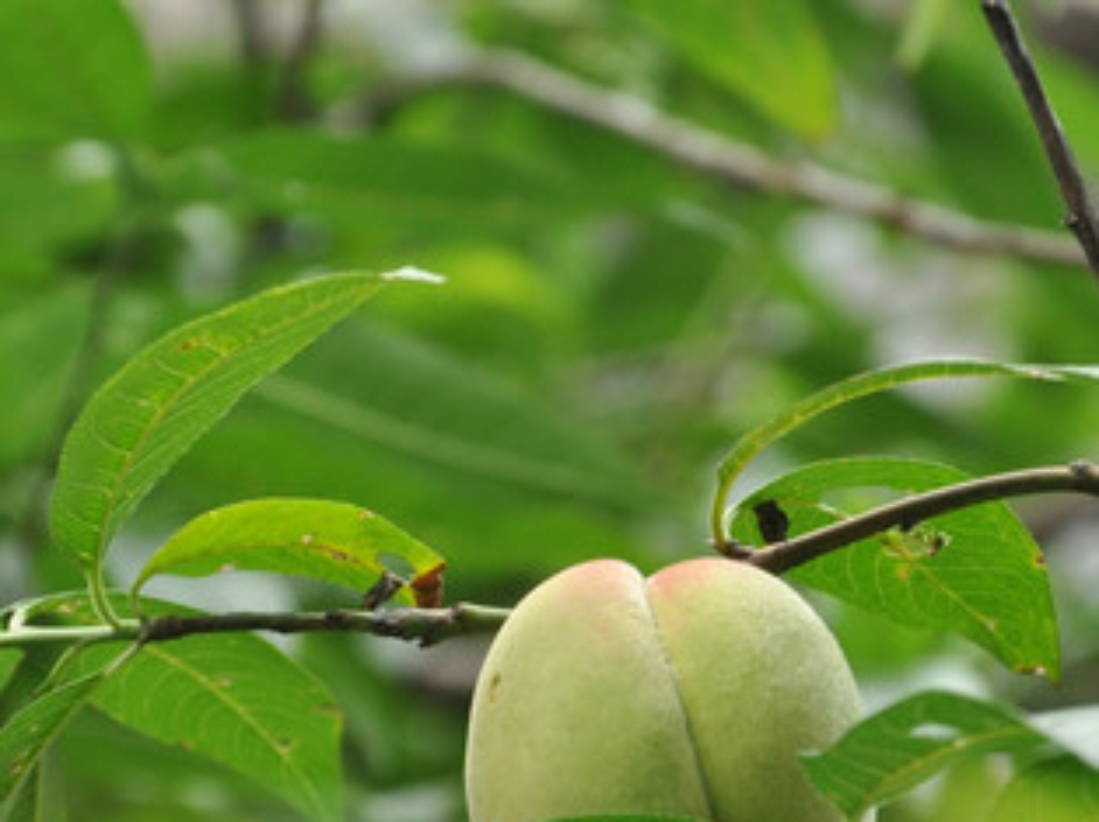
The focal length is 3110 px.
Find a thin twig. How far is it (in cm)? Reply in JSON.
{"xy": [974, 494], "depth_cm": 40.9}
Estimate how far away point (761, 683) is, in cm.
40.6
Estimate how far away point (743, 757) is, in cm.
40.4
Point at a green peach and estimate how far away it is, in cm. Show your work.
Location: (659, 704)
Endpoints: (474, 704), (859, 701)
Size in the image = √((859 − 474)² + (704 − 701)²) = 385 px
Physical size ≈ 5.0 cm
Depth = focal length × physical size / size in the image = 3110 × 5.0 / 385 = 40.4 cm
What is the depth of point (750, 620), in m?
0.41
